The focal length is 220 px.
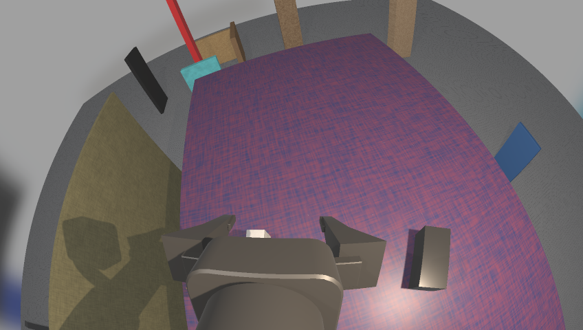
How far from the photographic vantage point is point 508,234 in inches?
10.71

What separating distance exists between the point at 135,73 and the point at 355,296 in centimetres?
264.0

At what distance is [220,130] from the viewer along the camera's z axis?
0.55 metres

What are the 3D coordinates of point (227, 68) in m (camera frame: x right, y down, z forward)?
(-0.230, -0.350, 0.740)

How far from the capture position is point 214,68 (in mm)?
1780

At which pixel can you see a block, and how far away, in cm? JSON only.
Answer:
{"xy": [430, 259], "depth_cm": 25.8}

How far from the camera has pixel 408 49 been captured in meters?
2.11

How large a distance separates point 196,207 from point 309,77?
1.510ft

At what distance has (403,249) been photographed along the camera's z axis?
1.045 ft

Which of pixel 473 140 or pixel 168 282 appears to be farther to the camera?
pixel 168 282

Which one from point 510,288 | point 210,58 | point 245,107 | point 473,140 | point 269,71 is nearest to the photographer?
point 510,288

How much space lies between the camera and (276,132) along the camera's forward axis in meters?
0.51

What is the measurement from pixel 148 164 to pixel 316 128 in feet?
2.52

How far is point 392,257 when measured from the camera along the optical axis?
315 mm

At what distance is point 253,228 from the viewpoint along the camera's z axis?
1.271ft

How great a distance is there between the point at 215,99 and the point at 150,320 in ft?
2.50

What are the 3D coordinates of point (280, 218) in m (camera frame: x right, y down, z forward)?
(-0.019, 0.095, 0.391)

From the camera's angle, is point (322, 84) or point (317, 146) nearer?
point (317, 146)
